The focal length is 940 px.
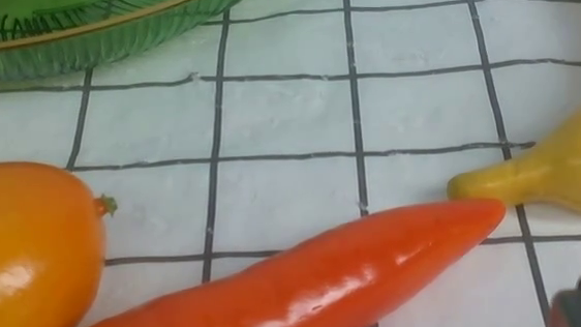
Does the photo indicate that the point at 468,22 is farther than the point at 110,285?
Yes

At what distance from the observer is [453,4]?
1.205 feet

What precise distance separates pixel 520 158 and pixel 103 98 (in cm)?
15.2

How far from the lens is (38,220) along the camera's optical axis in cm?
23.7

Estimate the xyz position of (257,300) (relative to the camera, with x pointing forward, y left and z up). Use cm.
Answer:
(23.5, 0.8, -3.4)

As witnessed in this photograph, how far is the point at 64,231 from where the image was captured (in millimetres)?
239

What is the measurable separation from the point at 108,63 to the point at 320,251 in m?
0.145

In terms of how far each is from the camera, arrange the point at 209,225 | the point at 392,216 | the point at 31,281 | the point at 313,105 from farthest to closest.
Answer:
the point at 313,105
the point at 209,225
the point at 392,216
the point at 31,281

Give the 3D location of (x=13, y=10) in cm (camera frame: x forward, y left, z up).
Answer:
(38.5, 11.3, 6.2)

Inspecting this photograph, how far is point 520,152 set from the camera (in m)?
0.309

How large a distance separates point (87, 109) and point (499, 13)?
0.527 feet

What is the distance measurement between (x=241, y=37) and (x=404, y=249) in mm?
140

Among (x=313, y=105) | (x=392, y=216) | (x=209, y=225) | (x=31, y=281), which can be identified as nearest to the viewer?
(x=31, y=281)

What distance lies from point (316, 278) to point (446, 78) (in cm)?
12.3

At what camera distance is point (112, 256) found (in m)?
0.292

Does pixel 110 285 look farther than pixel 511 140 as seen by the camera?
No

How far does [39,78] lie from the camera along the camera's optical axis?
33.7 cm

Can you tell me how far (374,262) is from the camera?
24.8cm

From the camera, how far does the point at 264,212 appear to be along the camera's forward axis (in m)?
0.299

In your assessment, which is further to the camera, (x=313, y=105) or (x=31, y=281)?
(x=313, y=105)

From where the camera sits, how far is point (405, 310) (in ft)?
0.882

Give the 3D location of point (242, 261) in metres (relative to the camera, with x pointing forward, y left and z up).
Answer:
(0.286, 0.015, -0.030)

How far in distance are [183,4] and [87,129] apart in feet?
0.183
